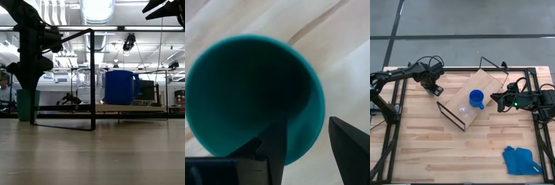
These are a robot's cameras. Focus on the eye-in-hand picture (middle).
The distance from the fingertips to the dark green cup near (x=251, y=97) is 8.9 centimeters.
